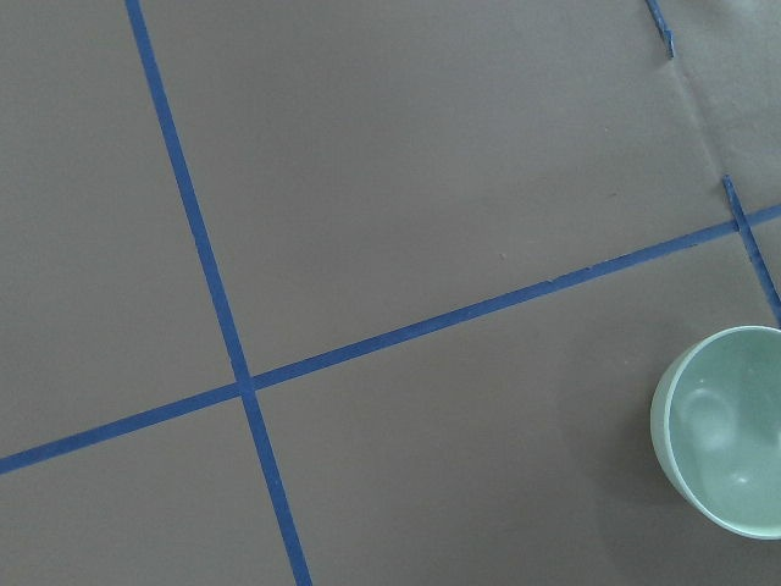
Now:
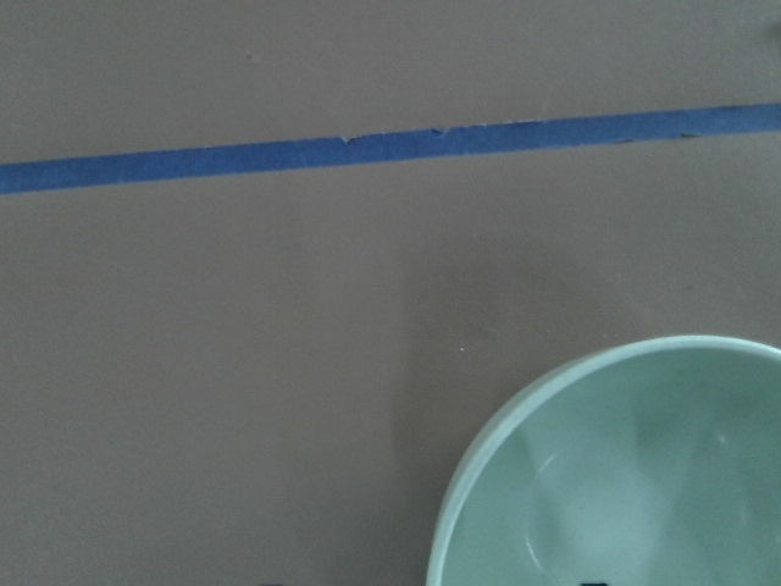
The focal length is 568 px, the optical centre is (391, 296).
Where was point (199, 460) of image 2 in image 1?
[531, 435]
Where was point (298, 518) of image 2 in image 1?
[580, 451]
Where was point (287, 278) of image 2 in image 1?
[548, 345]
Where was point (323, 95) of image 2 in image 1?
[542, 265]
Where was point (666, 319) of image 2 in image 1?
[709, 326]
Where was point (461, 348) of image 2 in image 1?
[628, 359]
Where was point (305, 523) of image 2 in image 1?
[583, 453]
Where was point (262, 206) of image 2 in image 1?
[530, 317]
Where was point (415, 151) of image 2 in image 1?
[585, 279]
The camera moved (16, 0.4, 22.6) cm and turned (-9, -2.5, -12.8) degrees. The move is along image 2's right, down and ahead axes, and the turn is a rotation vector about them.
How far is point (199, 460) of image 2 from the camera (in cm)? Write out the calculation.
Same point in image 1: (531, 435)
Lens distortion: small
With the camera's turn undone = (531, 435) rotated by (9, 2.5, 12.8) degrees = (529, 374)
Shift in x = 529 - 199 = 330 px
Pixels from centre = 529 - 391 = 138 px
Depth = (focal length * move right - pixels from centre * move ahead) / shift = (568 * 16 - 138 * 22.6) / 330 = (9088 - 3118.8) / 330 = 5969.2 / 330 = 18.1 cm
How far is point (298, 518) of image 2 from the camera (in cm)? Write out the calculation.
Same point in image 1: (580, 451)
Lens distortion: small
With the camera's turn undone = (580, 451) rotated by (9, 2.5, 12.8) degrees = (572, 400)
Shift in x = 572 - 298 = 274 px
Pixels from centre = 572 - 391 = 181 px
Depth = (focal length * move right - pixels from centre * move ahead) / shift = (568 * 16 - 181 * 22.6) / 274 = (9088 - 4090.6) / 274 = 4997.4 / 274 = 18.2 cm
